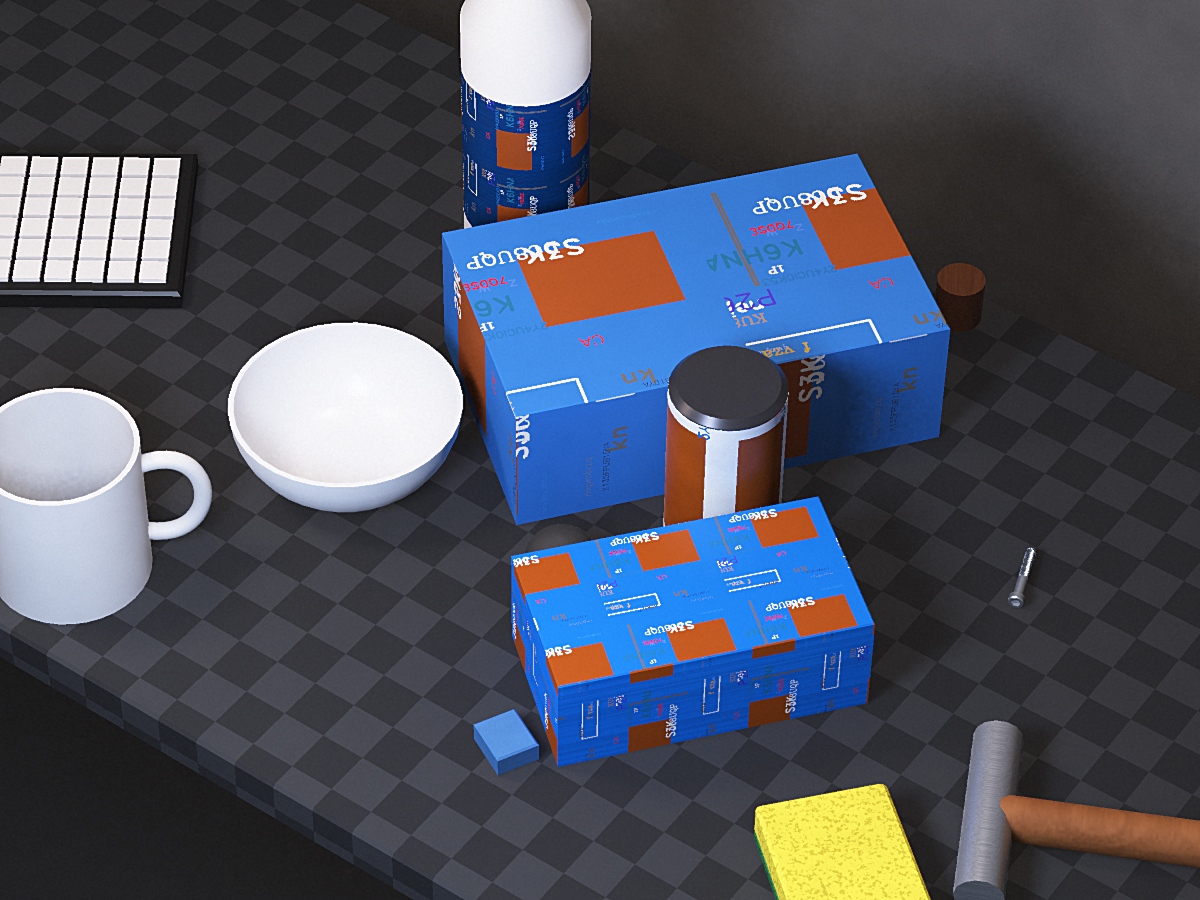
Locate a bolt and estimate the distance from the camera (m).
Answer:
(1022, 580), 2.124 m

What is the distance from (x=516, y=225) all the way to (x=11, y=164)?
0.350 meters

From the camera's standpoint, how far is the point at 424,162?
7.809 ft

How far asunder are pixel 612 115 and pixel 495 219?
51.1cm

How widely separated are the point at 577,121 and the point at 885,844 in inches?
19.53

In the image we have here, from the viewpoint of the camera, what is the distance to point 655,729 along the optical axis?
203.3 centimetres

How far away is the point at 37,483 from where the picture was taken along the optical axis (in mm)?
2140

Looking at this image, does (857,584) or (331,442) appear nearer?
(857,584)

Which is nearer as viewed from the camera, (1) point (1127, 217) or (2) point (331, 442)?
(2) point (331, 442)

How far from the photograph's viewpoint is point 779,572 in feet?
6.714

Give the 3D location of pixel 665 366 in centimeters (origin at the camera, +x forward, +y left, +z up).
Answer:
(212.6, -3.7, 4.7)

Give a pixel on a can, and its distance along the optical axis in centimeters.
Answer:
(724, 434), 205.1 centimeters

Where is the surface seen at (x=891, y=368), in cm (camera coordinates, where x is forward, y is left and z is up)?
(215.9, -16.6, 4.7)

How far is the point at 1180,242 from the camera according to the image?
2.483 meters

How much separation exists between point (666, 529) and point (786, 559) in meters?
0.068

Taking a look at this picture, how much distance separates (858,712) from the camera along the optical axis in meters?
2.064

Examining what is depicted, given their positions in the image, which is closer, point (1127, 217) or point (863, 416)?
point (863, 416)

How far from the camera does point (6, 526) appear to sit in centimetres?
205.8

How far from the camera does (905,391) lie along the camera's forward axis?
85.69 inches
